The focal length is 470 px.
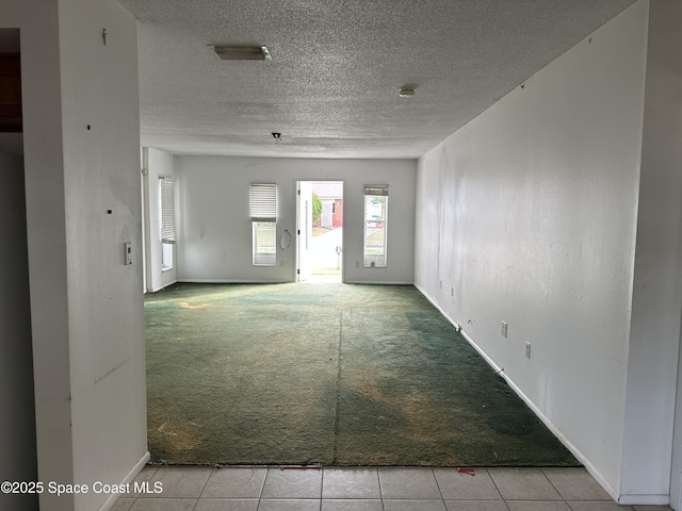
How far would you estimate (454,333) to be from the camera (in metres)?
5.17

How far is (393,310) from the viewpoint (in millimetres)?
6367

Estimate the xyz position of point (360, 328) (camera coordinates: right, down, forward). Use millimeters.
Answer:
(222, 824, 5352)

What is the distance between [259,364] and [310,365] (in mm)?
437

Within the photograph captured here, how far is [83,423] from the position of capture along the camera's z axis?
1.90m

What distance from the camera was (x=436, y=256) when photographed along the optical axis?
261 inches

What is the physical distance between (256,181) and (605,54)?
6706mm

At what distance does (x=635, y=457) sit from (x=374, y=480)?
1198 mm

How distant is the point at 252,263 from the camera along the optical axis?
859 cm

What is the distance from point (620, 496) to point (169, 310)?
17.6 feet

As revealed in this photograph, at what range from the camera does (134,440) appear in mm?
2381

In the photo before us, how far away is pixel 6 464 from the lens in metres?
1.92

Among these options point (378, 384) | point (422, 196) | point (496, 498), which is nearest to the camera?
point (496, 498)

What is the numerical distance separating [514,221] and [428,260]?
3616 mm

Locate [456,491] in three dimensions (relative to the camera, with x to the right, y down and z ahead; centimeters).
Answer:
(55, 112, 226)

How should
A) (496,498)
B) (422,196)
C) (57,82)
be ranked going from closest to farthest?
(57,82) < (496,498) < (422,196)

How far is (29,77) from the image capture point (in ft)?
5.68

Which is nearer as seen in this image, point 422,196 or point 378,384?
point 378,384

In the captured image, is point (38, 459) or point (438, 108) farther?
point (438, 108)

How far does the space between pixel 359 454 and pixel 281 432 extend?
0.51 metres

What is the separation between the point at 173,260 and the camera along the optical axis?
27.5ft

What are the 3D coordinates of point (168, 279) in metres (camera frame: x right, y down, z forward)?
(-2.97, 0.41, 8.18)

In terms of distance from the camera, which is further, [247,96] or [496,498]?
[247,96]
